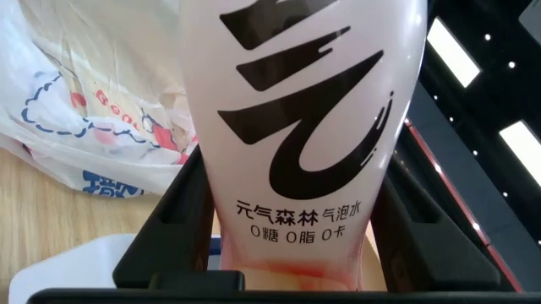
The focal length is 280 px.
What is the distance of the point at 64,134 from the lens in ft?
0.519

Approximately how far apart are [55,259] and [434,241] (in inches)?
6.01

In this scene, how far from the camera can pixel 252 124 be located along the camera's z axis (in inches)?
2.60

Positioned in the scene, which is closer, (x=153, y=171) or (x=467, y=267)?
(x=467, y=267)

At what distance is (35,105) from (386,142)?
0.185m

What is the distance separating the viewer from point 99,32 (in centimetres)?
31.5

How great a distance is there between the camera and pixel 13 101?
14.8 cm

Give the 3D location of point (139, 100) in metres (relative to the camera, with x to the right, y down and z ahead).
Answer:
(-0.155, -0.062, 0.328)

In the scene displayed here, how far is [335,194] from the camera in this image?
0.248ft

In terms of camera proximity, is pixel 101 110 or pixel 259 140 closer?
pixel 259 140

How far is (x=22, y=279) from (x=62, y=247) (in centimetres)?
4.0

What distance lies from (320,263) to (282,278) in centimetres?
1.4

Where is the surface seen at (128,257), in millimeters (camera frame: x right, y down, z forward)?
(-35, 26, 68)

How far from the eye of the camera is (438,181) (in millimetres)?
1994

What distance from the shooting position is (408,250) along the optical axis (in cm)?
7.4

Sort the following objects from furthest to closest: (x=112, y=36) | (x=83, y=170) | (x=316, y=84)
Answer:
(x=112, y=36) > (x=83, y=170) > (x=316, y=84)

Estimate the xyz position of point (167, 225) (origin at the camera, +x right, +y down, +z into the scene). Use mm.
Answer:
(-29, 21, 78)

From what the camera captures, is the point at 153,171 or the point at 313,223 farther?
the point at 153,171

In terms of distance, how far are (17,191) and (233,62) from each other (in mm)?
168

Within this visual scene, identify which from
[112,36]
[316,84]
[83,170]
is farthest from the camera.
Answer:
[112,36]

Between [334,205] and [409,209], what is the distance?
0.027m

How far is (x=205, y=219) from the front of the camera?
3.48 inches

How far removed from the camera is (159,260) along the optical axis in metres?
0.068
